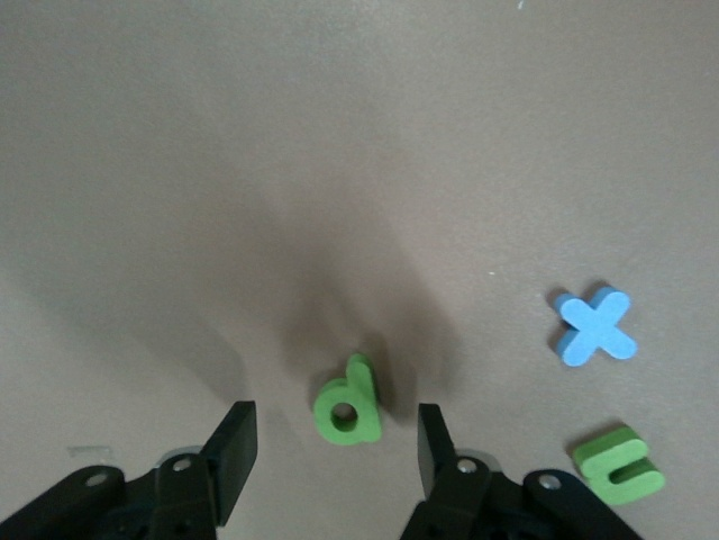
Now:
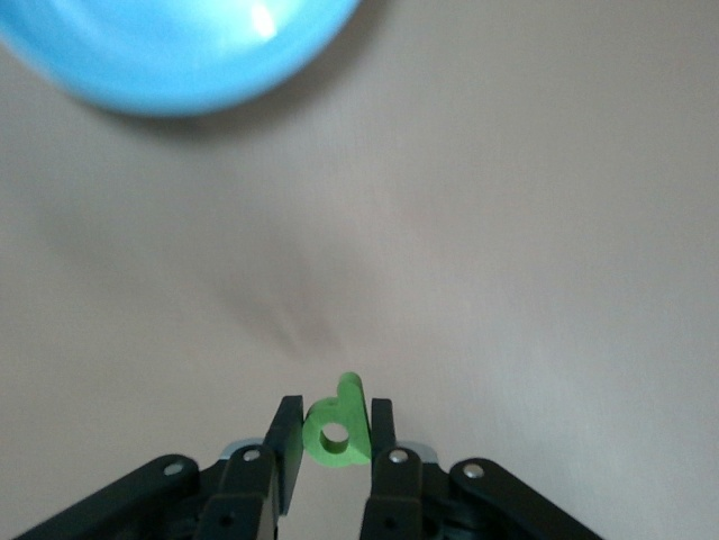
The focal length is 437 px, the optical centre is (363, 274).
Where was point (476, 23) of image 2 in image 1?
out of view
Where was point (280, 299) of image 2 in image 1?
out of view
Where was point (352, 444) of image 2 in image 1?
moved
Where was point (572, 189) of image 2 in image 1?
out of view
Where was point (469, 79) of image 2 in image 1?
out of view
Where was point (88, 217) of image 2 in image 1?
out of view
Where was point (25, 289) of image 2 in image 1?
out of view
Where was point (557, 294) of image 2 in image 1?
out of view
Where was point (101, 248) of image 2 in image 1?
out of view
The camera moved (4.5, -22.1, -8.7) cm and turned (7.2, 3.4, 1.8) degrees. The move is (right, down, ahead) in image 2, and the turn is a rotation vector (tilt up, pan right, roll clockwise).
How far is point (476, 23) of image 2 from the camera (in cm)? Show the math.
In image 1: out of view, so can't triangulate
Estimated depth ~ 20.7 cm
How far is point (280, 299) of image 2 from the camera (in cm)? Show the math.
In image 1: out of view, so can't triangulate
Estimated depth ~ 22.0 cm
